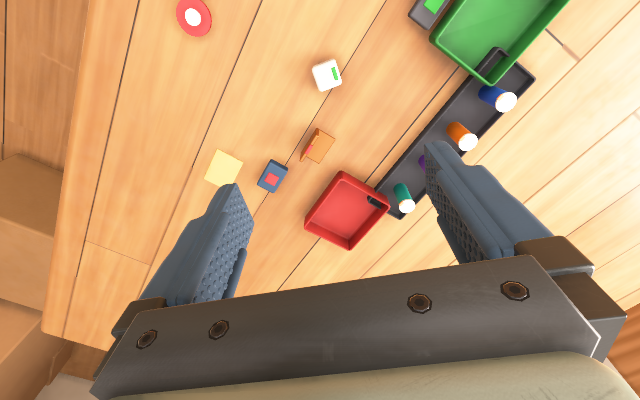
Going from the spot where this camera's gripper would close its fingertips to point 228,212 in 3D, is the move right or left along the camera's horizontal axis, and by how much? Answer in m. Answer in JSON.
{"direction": "left", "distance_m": 0.049}

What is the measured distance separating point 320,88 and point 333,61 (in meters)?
0.040

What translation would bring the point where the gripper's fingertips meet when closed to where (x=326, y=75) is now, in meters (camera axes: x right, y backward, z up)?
(0.003, -0.264, 0.171)

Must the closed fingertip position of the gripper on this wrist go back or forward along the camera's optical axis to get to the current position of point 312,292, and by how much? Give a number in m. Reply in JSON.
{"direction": "back", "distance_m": 0.086}

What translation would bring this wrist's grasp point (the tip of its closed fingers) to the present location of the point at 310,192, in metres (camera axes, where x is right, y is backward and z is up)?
(-0.024, -0.395, 0.007)

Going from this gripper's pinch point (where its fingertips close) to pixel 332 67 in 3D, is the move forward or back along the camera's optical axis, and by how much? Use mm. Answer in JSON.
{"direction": "forward", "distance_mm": 257}

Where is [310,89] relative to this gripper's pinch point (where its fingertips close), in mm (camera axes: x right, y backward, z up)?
(-21, -294, 162)

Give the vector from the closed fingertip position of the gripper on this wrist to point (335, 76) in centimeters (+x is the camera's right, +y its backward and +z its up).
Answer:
(1.6, -26.2, 16.9)

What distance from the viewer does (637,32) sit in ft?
1.310

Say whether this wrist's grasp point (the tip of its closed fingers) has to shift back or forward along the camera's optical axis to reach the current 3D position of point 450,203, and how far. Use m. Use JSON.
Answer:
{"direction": "back", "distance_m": 0.041}

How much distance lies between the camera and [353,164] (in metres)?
0.515

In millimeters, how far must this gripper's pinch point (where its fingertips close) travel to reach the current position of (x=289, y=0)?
351

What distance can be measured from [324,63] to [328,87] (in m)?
0.032

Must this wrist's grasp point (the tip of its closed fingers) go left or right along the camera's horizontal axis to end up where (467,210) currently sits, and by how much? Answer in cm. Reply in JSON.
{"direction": "right", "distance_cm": 4.1}

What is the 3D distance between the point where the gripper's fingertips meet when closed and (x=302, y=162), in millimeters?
368

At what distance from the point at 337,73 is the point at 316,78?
0.031 metres

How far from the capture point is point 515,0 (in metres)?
0.379

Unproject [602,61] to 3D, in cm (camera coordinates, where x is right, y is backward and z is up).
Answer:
(40.5, -41.9, 19.9)

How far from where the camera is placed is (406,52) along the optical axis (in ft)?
1.370

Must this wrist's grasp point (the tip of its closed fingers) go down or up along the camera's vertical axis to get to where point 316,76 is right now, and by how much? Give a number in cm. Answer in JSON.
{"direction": "up", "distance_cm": 17.0}
